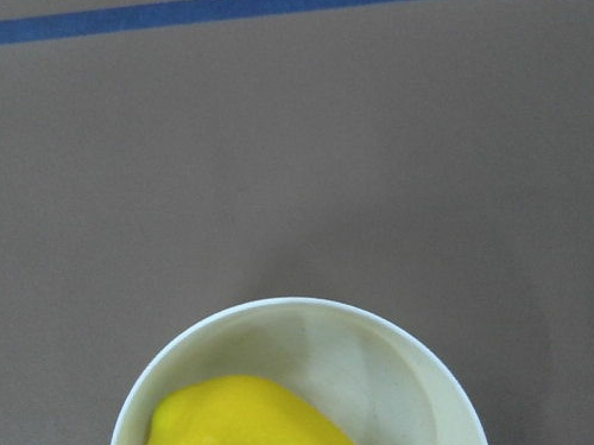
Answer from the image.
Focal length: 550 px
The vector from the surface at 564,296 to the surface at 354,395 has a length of four inches.
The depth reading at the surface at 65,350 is nine inches.
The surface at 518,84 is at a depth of eight inches.
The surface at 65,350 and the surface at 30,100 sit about four inches from each other.
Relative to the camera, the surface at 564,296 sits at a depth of eight inches.
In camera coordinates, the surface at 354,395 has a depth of eight inches.
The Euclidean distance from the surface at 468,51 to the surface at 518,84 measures one inch.
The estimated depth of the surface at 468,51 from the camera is eight inches.
